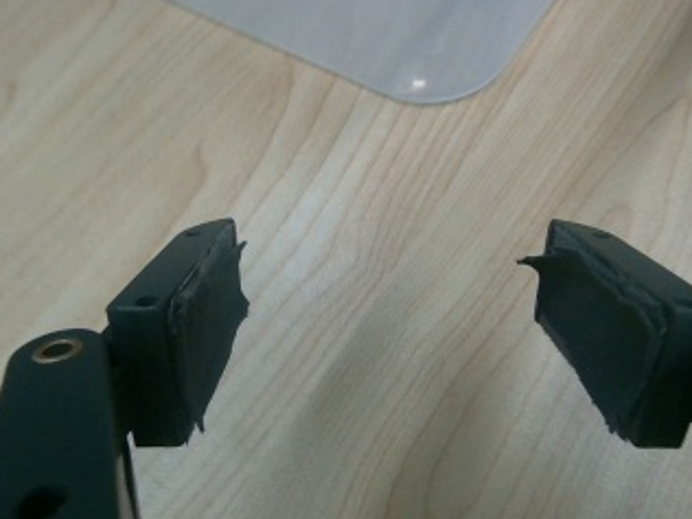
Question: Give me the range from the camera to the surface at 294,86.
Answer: 176mm

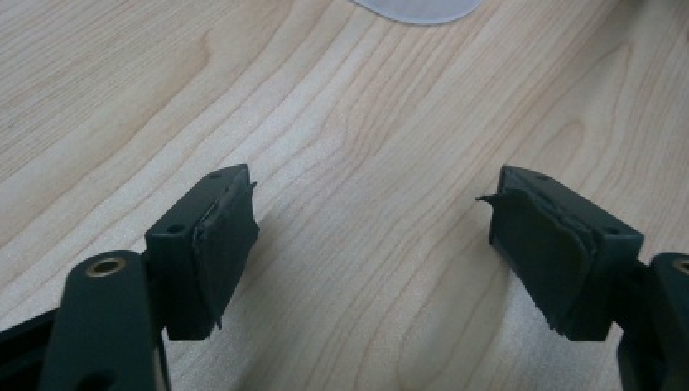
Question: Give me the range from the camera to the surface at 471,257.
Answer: 102mm

